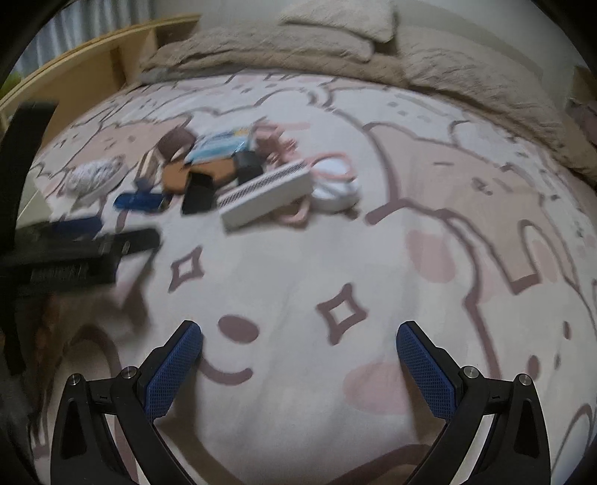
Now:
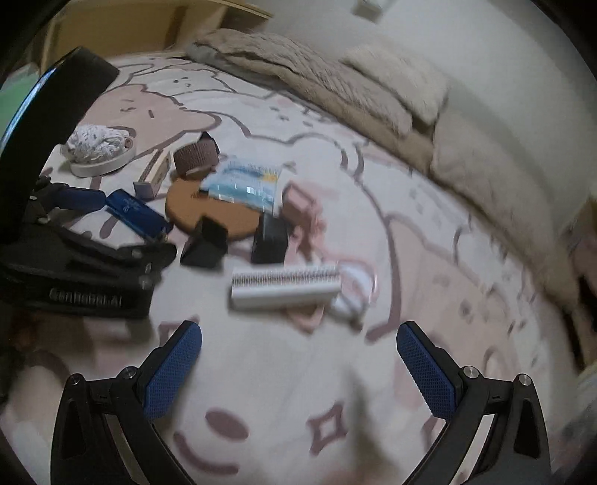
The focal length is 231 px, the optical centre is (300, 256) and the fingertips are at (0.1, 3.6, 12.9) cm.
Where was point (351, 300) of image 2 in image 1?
[333, 187]
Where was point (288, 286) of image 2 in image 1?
[262, 189]
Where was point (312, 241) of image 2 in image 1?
[285, 157]
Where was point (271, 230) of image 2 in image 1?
[244, 161]
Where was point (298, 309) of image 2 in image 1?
[285, 210]
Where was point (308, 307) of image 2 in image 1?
[293, 206]
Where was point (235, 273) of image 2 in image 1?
[220, 200]
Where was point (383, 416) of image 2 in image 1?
[408, 294]
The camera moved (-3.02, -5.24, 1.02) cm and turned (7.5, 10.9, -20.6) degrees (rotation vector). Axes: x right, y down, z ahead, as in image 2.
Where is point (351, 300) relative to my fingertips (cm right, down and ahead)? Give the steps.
In image 1: (333, 187)
Lens distortion: small
Without the rotation = (333, 187) rotated by (-7.5, -10.9, 20.6) degrees = (305, 227)
Disparity in y = 227 - 300 = -73 px
Pixels from centre = 227 - 256 = -29 px
Depth = (focal length * move down - pixels from centre * move ahead) / disparity = (231 * (-5.24) - (-29) * 1.02) / (-73) = (-1210.44 - (-29.58)) / (-73) = -1180.86 / (-73) = 16.2 cm
Right of the camera: about 3.7 cm
Down from the camera: about 3.2 cm
Offset = (right, down, depth) - fingertips = (3.7, 3.2, 16.2) - (0.1, 3.6, 12.9) = (3.6, -0.4, 3.3) cm
Between the fingers? no
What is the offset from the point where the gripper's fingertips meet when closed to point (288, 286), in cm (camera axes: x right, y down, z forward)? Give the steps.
In image 1: (262, 189)
Lens distortion: small
Without the rotation = (262, 189) rotated by (-7.5, -10.9, 20.6) degrees = (239, 201)
Disparity in y = 201 - 286 = -85 px
Pixels from centre = 201 - 256 = -55 px
Depth = (focal length * move down - pixels from centre * move ahead) / disparity = (231 * (-5.24) - (-55) * 1.02) / (-85) = (-1210.44 - (-56.1)) / (-85) = -1154.34 / (-85) = 13.6 cm
Right of the camera = (x - centre x) * depth / focal length = (288 - 300) * 13.6 / 231 = -0.7 cm
Down from the camera = (y - centre y) * depth / focal length = (286 - 256) * 13.6 / 231 = 1.8 cm
Offset = (right, down, depth) - fingertips = (-0.7, 1.8, 13.6) - (0.1, 3.6, 12.9) = (-0.8, -1.8, 0.7) cm
Between the fingers? maybe
